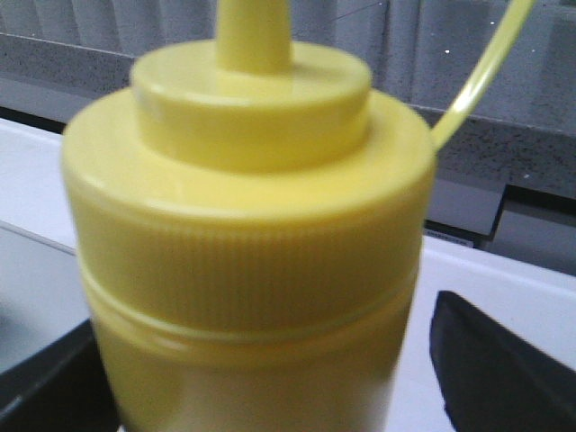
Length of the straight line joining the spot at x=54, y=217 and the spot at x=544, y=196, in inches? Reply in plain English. My estimate is 13.8 in.
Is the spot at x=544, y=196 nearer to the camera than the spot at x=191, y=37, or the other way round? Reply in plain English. It's the spot at x=544, y=196.
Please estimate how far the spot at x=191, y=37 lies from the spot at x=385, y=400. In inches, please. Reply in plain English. They're about 16.1 in apart.
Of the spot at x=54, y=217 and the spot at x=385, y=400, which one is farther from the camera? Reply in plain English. The spot at x=54, y=217 is more distant.
